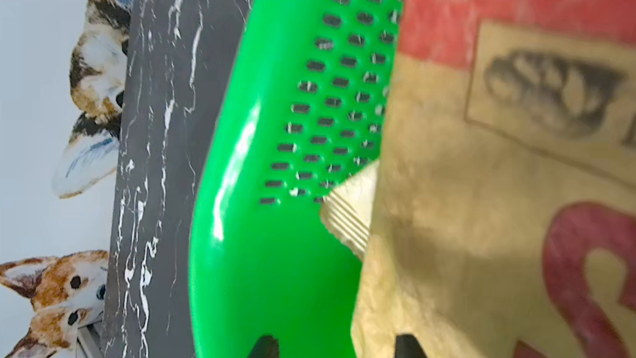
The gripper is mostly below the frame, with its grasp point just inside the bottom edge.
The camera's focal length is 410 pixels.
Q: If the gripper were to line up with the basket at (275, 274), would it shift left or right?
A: left
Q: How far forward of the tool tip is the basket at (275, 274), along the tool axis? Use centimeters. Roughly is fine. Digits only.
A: 6
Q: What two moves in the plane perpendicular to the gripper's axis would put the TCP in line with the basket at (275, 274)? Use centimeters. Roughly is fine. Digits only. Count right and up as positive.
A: [-3, -4]
